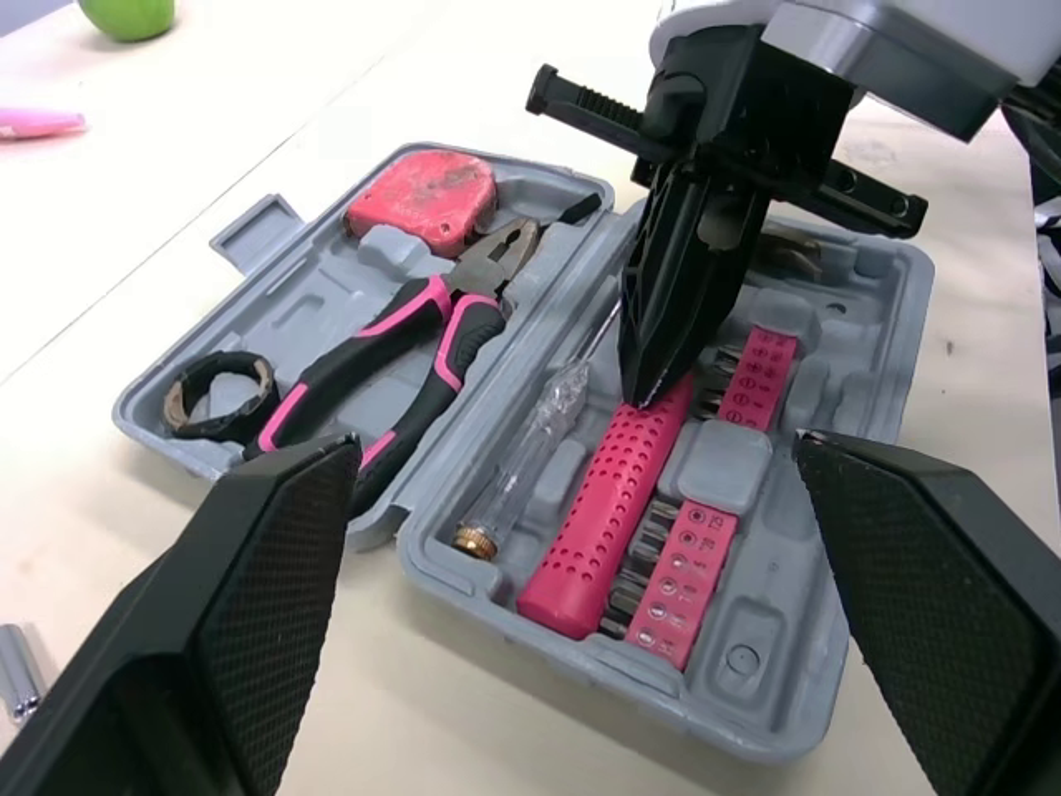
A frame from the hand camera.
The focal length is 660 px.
Planning a pinch grasp on the pink perforated handle: how wide is it in centimetres?
1.9
How far into the scene is the tool case, counting from the camera in centimetres?
17.1
